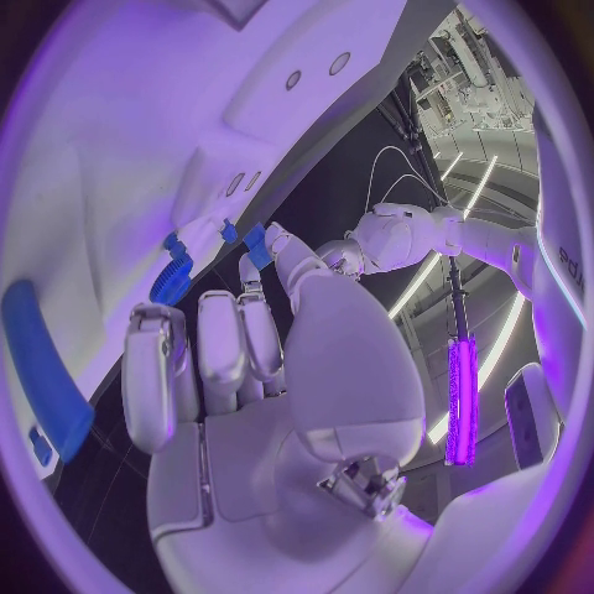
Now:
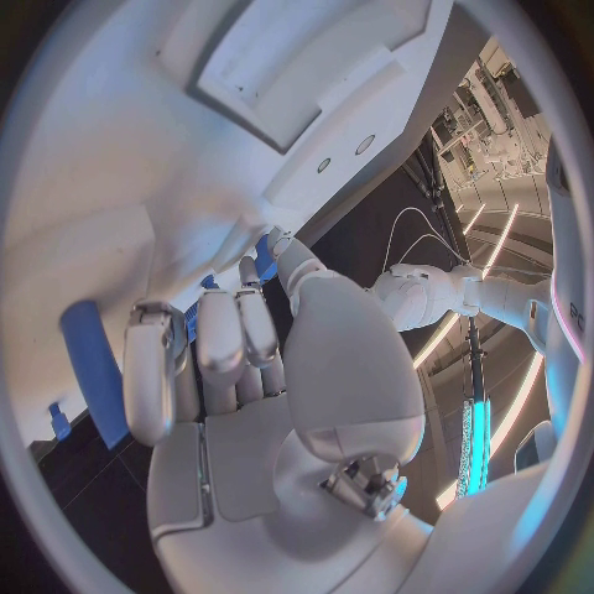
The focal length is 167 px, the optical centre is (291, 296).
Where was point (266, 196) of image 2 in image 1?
[226, 118]
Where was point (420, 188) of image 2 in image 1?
[397, 131]
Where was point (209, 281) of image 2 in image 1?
[172, 240]
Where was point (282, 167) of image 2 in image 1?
[244, 80]
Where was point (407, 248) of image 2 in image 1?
[389, 186]
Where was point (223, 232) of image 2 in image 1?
[178, 170]
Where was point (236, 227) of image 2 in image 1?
[194, 162]
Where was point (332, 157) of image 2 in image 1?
[302, 71]
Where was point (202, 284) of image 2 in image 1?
[165, 245]
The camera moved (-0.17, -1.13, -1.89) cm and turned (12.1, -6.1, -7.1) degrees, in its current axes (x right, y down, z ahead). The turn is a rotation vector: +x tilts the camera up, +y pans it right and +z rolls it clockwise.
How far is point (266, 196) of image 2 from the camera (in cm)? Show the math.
In image 1: (226, 118)
Lens distortion: too large to triangulate
Depth by eye ≈ 10.7 cm
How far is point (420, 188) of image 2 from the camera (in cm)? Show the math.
In image 1: (397, 131)
Lens distortion: too large to triangulate
Depth by eye ≈ 49.0 cm
